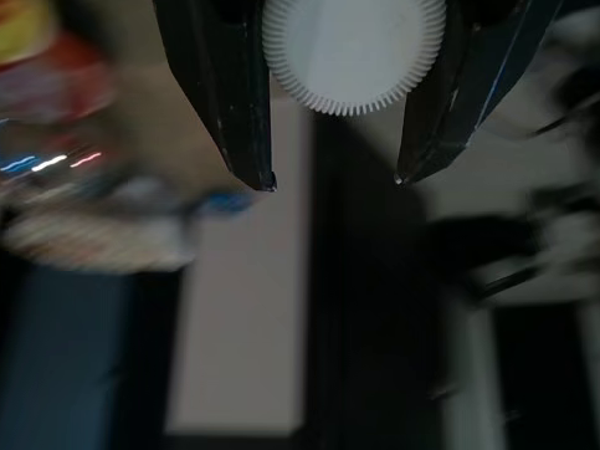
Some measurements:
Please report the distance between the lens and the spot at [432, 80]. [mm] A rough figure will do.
roughly 84 mm
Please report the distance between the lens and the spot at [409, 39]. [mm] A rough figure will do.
roughly 76 mm
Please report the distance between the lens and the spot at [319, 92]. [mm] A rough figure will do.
roughly 82 mm
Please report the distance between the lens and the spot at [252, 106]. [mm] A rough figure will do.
roughly 81 mm
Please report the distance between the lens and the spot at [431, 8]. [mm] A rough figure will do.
roughly 72 mm
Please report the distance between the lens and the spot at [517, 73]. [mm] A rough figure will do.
roughly 75 mm
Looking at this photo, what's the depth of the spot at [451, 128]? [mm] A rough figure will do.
roughly 85 mm
